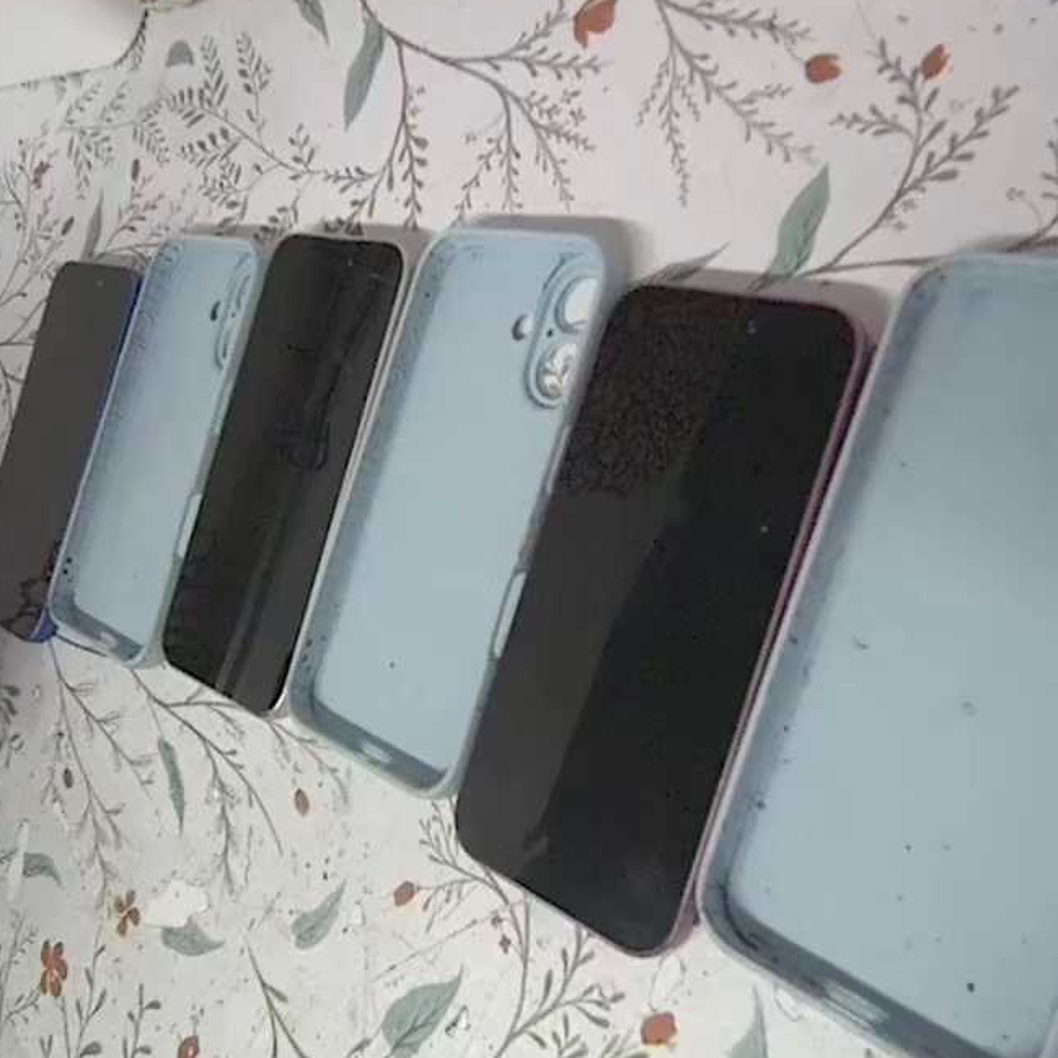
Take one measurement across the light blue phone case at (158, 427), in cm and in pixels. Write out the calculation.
True span: about 15.3 cm
Edge pixels: (97, 648), (211, 236)
Span in the image = sqrt((211 - 97)^2 + (648 - 236)^2) = 427 px
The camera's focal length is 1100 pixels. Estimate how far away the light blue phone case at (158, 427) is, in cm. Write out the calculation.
Depth = focal length * true span / span in the image = 1100 * 15.3 / 427 = 39.4 cm
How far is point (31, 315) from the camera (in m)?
0.501
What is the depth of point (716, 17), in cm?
29.4
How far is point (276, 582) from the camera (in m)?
0.348
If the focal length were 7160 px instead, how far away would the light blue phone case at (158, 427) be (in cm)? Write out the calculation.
Depth = focal length * true span / span in the image = 7160 * 15.3 / 427 = 256.6 cm
